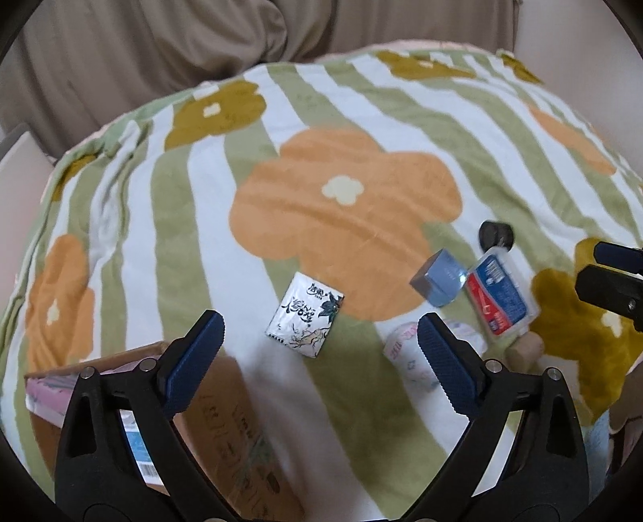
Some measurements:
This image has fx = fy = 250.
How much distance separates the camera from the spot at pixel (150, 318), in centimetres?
22.9 centimetres
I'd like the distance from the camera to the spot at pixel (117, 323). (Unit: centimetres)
23.2 centimetres
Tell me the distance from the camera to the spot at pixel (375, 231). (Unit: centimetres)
24.7 centimetres
